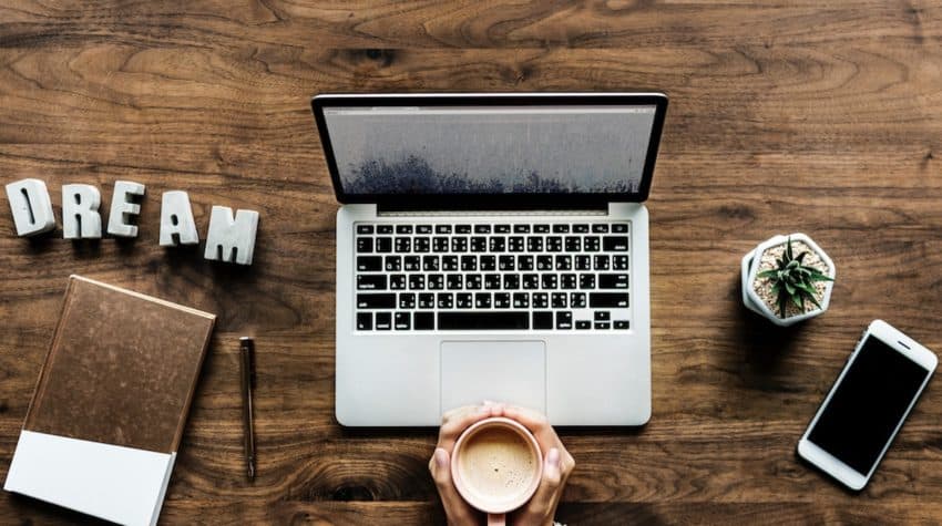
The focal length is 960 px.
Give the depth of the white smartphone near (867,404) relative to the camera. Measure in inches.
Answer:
About 36.6 in from the camera.
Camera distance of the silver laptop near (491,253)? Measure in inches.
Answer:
36.7 in or so.
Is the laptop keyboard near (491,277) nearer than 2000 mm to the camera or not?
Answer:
Yes.
